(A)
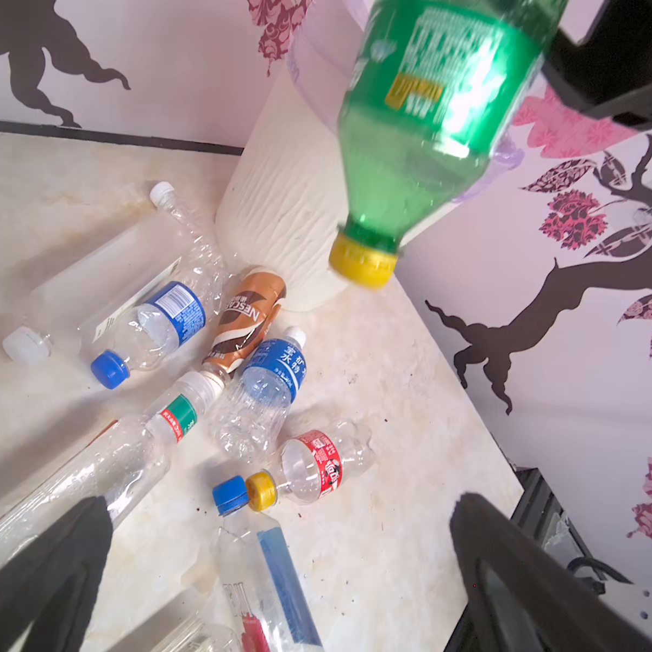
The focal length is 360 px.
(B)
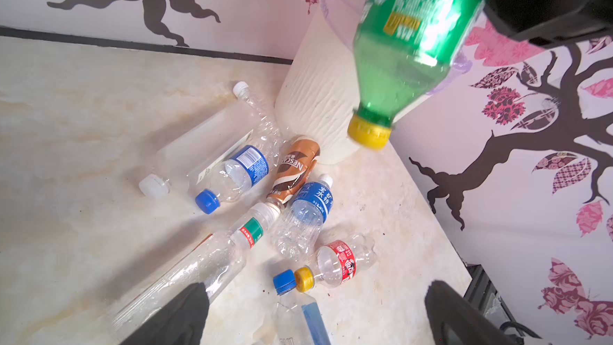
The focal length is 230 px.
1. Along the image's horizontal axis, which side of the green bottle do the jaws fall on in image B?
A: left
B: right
A
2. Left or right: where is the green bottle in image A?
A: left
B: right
B
